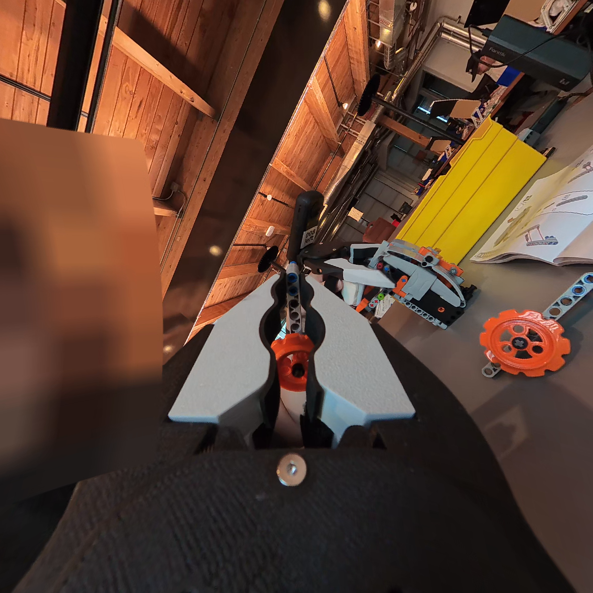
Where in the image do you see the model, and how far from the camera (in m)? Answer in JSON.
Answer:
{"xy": [423, 282], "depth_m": 0.285}

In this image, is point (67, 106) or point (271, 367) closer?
point (271, 367)

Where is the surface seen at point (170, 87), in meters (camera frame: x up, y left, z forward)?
(1.927, 1.156, 2.291)

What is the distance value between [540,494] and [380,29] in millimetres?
6229

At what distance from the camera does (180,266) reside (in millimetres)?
3515

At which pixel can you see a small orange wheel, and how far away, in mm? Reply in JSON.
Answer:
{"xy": [292, 362], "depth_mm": 132}

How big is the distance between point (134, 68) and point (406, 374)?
3.251 m

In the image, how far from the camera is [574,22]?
1457 mm

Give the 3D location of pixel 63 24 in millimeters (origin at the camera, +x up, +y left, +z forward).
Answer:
(1599, 1367, 1461)

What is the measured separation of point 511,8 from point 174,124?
9.891ft

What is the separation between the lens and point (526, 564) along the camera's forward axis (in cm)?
4.1

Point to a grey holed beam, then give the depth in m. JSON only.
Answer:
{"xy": [295, 304], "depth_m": 0.137}

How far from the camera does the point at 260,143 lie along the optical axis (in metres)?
2.832

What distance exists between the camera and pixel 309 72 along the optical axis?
2546 mm

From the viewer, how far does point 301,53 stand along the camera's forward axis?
2522 millimetres

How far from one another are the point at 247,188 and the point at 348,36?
150.87 inches

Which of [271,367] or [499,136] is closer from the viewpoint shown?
[271,367]

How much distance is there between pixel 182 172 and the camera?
3169mm

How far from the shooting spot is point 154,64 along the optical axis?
2027 millimetres

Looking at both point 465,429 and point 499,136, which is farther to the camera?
point 499,136
